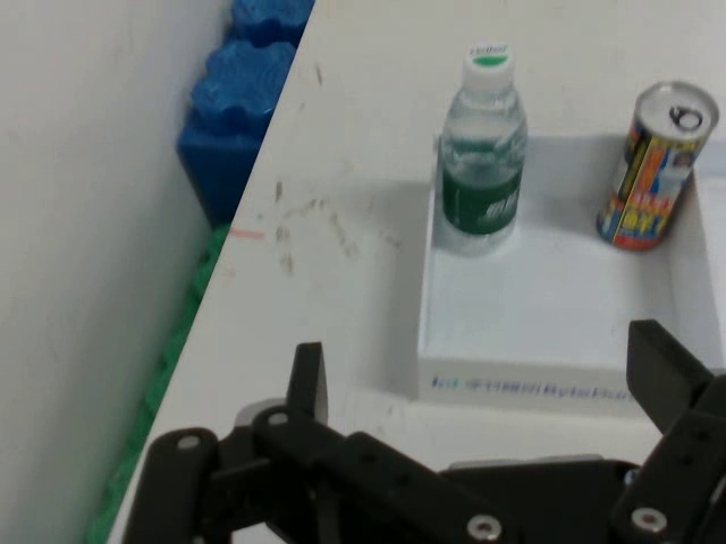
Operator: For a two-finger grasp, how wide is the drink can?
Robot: approx. 4.7 centimeters
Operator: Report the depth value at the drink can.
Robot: approx. 47.4 centimeters
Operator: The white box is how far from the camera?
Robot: approx. 53.8 centimeters
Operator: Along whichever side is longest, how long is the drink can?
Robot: approx. 13.7 centimeters
